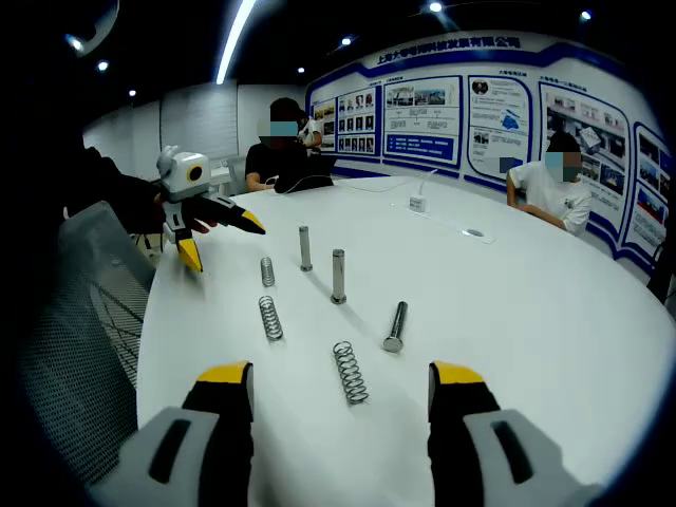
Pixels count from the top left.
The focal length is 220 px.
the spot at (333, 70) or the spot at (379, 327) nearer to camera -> spot at (379, 327)
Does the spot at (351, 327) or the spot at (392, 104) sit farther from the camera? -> spot at (392, 104)
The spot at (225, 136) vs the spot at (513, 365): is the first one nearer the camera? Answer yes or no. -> No.
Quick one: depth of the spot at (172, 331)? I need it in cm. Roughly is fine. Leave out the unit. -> 18
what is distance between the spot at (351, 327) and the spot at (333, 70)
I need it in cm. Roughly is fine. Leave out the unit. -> 438
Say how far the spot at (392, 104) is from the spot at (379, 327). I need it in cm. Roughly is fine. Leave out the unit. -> 296
